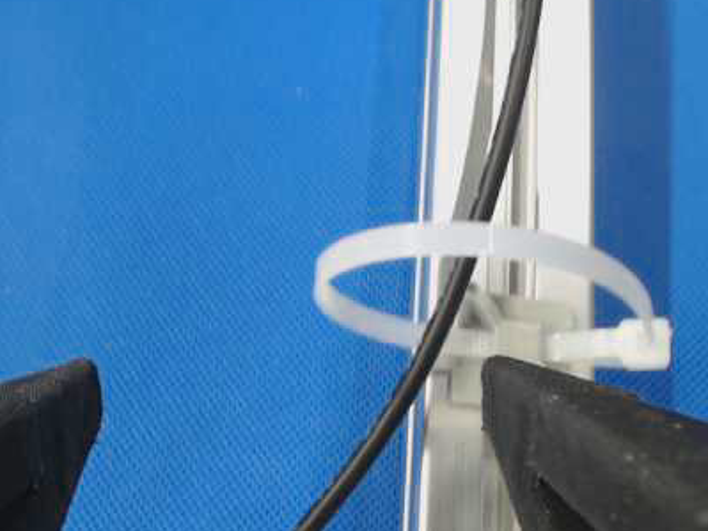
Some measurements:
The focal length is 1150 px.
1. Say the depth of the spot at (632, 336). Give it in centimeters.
18.6 cm
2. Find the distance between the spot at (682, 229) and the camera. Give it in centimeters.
23.8 cm
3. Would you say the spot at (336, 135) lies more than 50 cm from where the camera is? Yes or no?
no
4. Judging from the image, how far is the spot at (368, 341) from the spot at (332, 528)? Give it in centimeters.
3.7 cm
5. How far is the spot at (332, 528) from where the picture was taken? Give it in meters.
0.212 m
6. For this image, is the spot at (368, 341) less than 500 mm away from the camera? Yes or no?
yes
